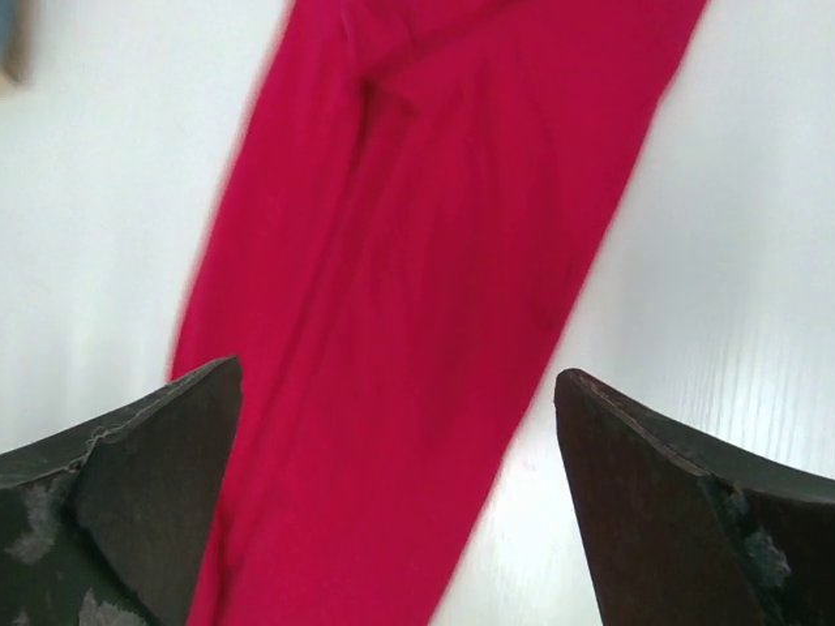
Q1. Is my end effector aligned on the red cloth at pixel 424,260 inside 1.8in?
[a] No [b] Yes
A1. a

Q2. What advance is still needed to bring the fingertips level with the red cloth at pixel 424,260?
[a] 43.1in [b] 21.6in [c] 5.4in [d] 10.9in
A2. c

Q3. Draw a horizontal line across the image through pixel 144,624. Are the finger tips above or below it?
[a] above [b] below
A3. a

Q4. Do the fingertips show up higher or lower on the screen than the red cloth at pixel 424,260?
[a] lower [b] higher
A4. a

